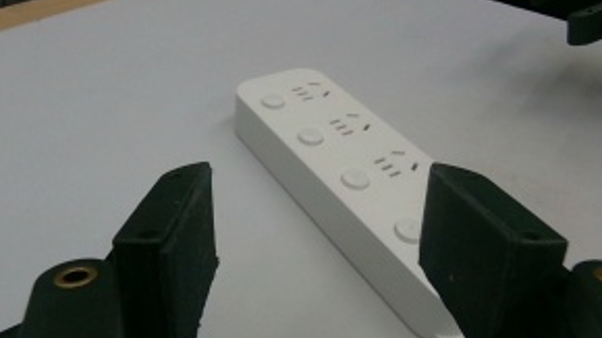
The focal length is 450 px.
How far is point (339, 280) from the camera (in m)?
0.228
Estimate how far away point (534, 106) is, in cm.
36.3
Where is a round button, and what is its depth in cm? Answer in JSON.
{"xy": [312, 137], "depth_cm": 25.7}
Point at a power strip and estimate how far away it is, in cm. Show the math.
Pixel: (347, 166)
Edges: (334, 244), (430, 158)
Size in pixels = sqrt((430 - 334)^2 + (244 - 158)^2) = 129 px
Real size ≈ 7.4 cm
Depth = focal length * real size / size in pixels = 450 * 7.4 / 129 = 25.8 cm
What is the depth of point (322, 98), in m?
0.292
